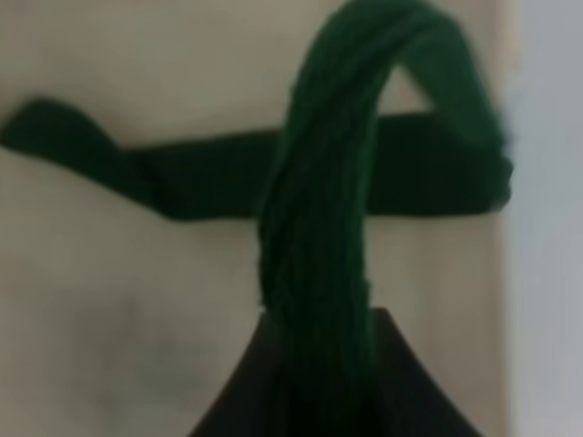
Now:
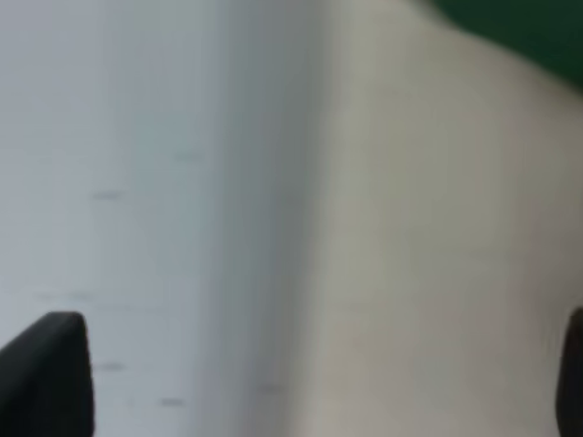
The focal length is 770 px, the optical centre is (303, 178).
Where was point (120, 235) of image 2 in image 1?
out of view
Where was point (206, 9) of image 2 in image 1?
out of view
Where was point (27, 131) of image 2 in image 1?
out of view
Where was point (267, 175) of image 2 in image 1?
out of view
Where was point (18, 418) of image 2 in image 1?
on the gripper
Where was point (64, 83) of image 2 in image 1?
out of view
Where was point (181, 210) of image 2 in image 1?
out of view
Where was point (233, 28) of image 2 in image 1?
out of view
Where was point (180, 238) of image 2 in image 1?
out of view
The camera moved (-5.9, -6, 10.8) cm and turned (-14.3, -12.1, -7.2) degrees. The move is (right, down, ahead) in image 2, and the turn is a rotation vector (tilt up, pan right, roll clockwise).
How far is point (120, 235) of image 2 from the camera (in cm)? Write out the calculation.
Same point in image 1: out of view, so can't triangulate
Depth by eye ~ 25.4 cm
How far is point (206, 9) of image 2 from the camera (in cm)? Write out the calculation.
Same point in image 1: out of view, so can't triangulate
Depth by eye ~ 24.3 cm
